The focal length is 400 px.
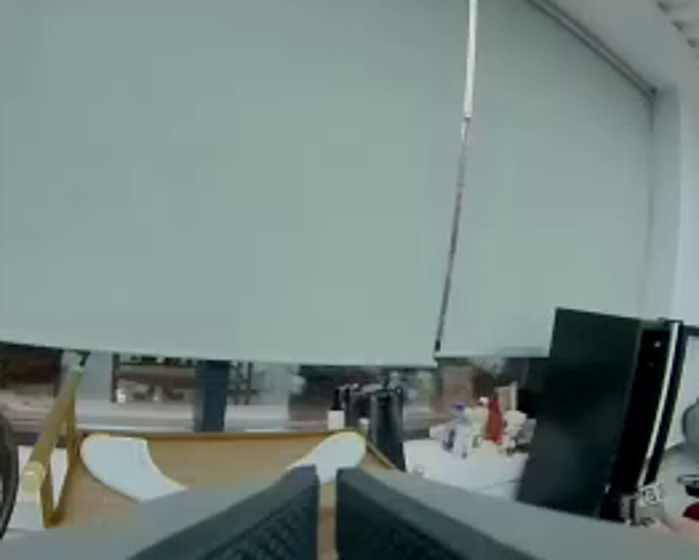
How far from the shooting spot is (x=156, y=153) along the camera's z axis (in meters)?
1.061

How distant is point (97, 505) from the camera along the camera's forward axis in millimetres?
546

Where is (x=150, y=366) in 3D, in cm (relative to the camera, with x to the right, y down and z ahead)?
(-74.6, 33.2, 140.0)

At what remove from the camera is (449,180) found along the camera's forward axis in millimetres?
1579

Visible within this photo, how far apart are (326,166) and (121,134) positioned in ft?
2.148

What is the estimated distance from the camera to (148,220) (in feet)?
3.510

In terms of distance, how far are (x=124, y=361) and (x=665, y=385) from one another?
7.205ft

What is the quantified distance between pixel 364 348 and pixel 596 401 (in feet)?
3.037

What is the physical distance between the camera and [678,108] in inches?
92.54

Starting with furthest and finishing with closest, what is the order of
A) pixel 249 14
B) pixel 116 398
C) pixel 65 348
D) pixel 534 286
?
pixel 534 286 → pixel 116 398 → pixel 249 14 → pixel 65 348

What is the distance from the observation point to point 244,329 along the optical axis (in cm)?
123.5

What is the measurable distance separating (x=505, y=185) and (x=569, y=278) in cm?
70.1

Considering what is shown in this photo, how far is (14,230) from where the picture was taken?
35.15 inches

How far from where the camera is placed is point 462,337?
168.2cm

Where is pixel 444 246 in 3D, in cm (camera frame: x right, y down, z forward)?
(37.9, -13.3, 159.1)

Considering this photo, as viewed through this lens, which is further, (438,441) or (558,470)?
(438,441)

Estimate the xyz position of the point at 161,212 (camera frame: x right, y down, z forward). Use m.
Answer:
(-0.544, -0.198, 1.086)

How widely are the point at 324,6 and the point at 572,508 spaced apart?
213.1 centimetres

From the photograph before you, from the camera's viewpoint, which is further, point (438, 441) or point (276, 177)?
point (438, 441)

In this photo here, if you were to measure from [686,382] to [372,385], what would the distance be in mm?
2606

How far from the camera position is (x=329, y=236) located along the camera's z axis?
134.7 cm

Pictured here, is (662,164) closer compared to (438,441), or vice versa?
(438,441)

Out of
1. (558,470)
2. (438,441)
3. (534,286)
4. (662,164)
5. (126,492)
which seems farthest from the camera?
(662,164)
